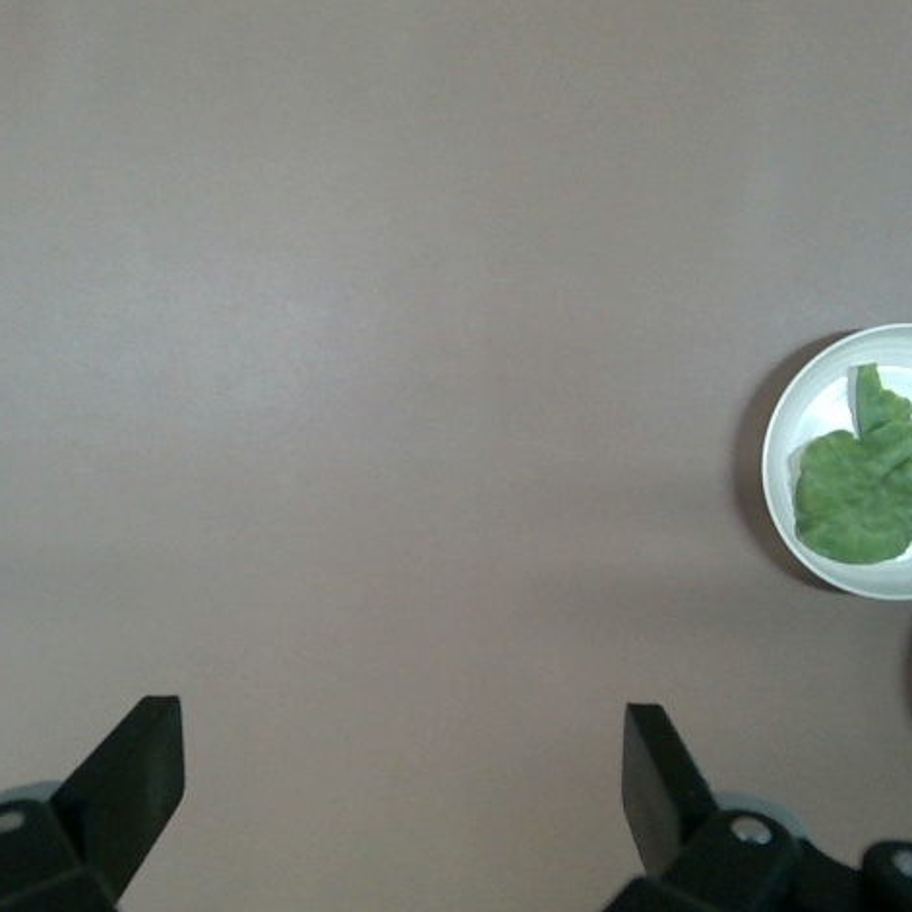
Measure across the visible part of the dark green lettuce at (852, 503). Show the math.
Real size: about 11.5 cm
Endpoints: (820, 552), (911, 417)
Size in the image = sqrt((911 - 820)^2 + (552 - 417)^2) = 163 px
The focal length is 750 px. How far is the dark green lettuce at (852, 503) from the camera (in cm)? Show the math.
Depth = focal length * real size / size in the image = 750 * 11.5 / 163 = 52.9 cm
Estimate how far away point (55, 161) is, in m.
0.56
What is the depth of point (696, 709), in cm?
57.2
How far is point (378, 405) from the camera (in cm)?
56.3
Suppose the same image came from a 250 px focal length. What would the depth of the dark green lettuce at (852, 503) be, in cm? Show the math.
Depth = focal length * real size / size in the image = 250 * 11.5 / 163 = 17.6 cm
